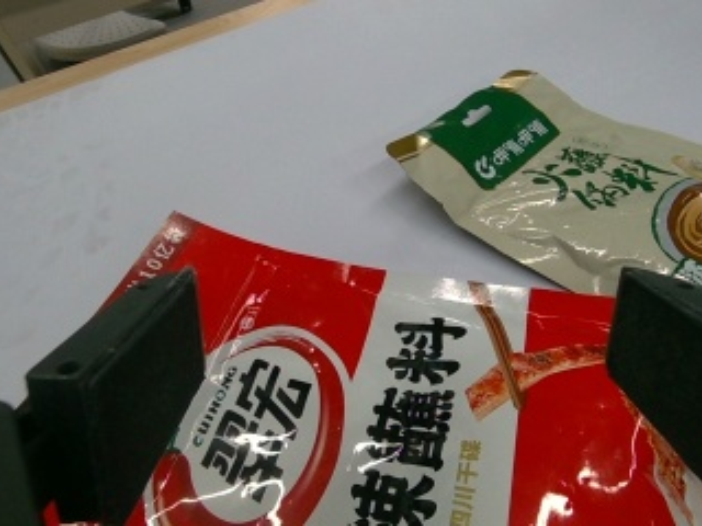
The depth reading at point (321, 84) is 320 mm.
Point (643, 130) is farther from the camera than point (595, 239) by 60 mm.
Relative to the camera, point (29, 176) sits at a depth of 284 mm.
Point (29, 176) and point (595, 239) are 309 mm apart.
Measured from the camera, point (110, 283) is 222 mm away.
